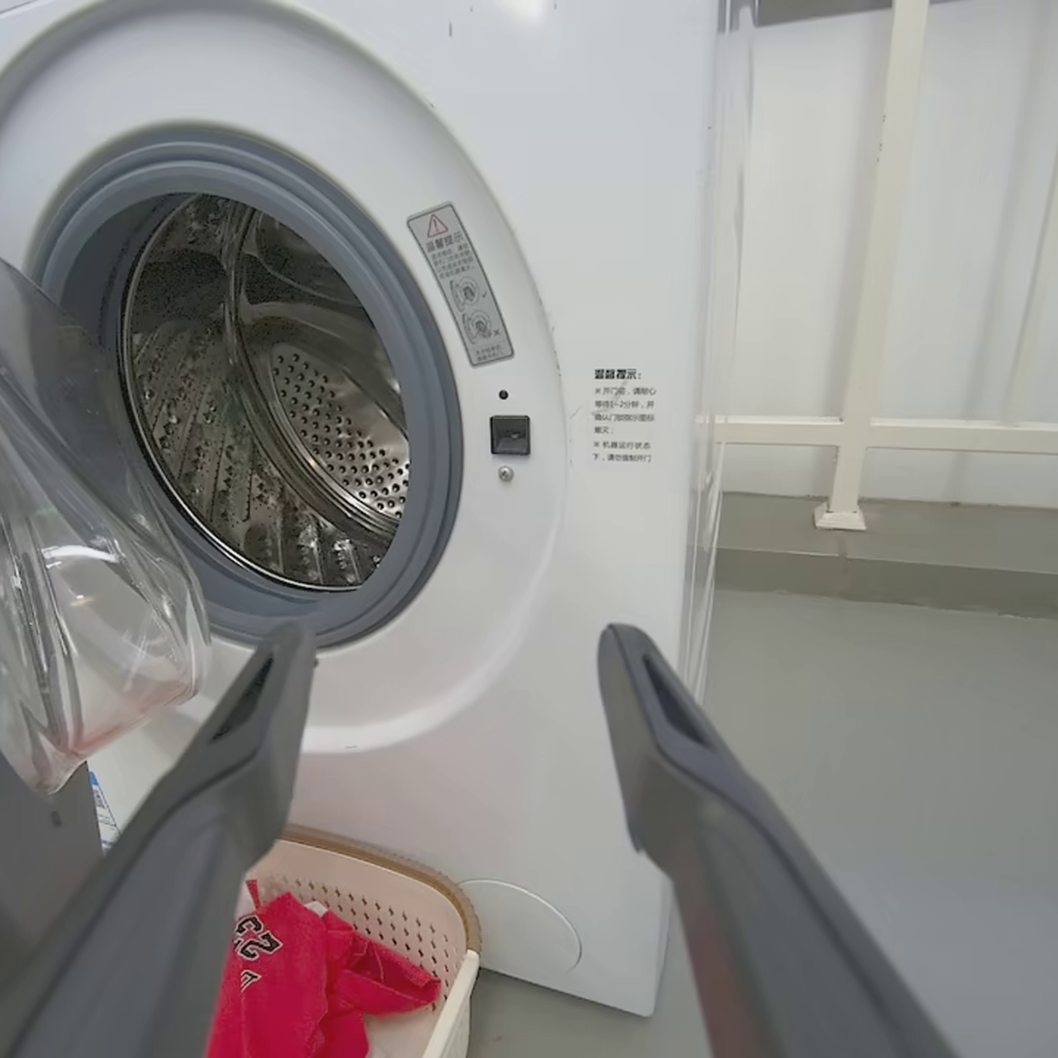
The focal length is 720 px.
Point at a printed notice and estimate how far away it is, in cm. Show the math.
Position in the image: (619, 387)
Edges: (623, 368), (623, 465)
Apparent size = 465 - 368 = 97 px
Physical size ≈ 4.7 cm
Distance from the camera = focal length × physical size / apparent size = 720 × 4.7 / 97 = 34.9 cm
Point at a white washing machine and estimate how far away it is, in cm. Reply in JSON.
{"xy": [397, 181], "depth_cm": 36.6}
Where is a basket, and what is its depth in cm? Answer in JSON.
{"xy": [397, 901], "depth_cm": 56.9}
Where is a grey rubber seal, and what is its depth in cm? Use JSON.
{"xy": [175, 163], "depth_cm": 40.7}
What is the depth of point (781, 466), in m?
1.28
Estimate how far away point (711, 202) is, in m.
0.31
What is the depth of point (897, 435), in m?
1.14
